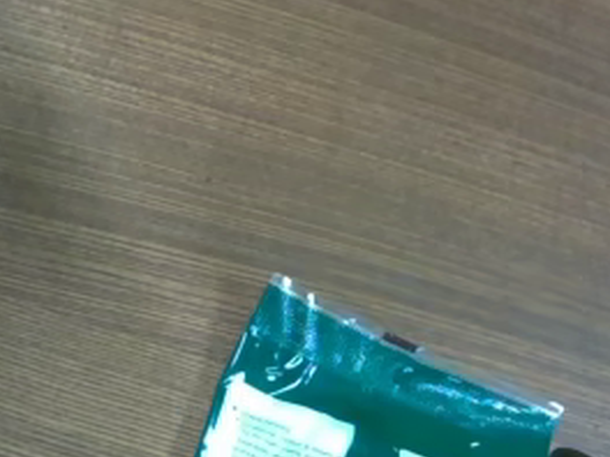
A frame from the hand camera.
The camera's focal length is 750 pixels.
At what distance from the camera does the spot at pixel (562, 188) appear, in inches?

~15.5 inches

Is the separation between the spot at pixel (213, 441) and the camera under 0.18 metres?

No

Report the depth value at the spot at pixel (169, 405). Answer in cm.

~29.4 centimetres

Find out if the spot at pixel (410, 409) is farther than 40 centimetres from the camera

No

